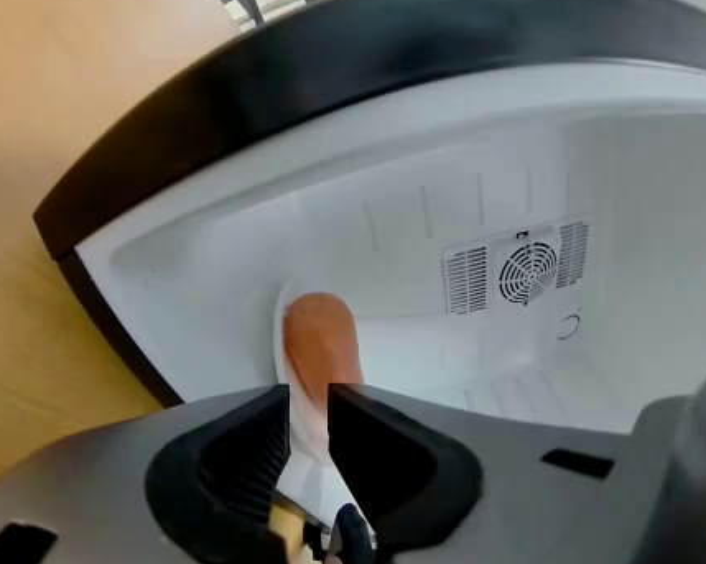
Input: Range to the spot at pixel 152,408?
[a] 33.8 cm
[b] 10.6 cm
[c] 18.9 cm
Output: b
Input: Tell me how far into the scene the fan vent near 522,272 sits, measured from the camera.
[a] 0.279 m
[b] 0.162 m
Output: a
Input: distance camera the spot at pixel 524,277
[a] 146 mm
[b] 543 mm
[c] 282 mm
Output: c
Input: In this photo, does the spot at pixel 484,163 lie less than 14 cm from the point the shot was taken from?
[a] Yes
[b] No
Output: b
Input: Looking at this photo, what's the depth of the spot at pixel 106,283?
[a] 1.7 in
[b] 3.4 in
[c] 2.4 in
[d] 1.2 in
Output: c
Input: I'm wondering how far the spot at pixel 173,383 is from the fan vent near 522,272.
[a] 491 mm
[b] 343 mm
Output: b
